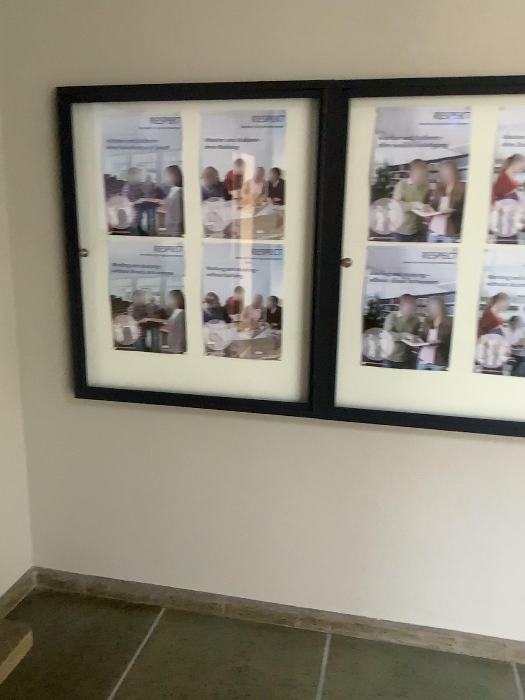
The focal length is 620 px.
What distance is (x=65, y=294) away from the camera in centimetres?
238

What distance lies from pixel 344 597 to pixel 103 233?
65.5 inches

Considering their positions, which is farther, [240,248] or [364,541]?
[364,541]

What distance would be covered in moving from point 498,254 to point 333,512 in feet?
3.62

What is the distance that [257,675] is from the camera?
7.08ft

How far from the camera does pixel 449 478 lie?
2.21 meters

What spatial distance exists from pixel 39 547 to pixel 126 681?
79 cm

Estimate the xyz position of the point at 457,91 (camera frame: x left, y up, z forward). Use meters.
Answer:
(-0.60, 0.79, 1.90)

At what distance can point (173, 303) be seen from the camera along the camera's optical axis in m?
2.28

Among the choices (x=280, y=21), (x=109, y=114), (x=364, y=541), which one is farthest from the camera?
(x=364, y=541)

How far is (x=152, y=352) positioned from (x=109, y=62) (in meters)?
1.04

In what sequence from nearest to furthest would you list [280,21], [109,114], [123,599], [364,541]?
[280,21], [109,114], [364,541], [123,599]

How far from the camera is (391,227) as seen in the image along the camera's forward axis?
205cm

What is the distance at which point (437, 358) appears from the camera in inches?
83.3

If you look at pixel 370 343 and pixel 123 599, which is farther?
pixel 123 599

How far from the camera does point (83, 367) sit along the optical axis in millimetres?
2418

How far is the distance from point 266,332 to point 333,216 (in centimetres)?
48

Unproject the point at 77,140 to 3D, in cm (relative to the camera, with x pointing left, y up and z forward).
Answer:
(67, 75, 222)

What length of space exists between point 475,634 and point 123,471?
1.48 metres

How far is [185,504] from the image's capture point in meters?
2.47

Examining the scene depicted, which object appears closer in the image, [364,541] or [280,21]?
[280,21]

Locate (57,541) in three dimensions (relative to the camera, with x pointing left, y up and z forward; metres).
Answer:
(0.88, -0.82, 2.64)

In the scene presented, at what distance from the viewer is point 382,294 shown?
6.92 feet
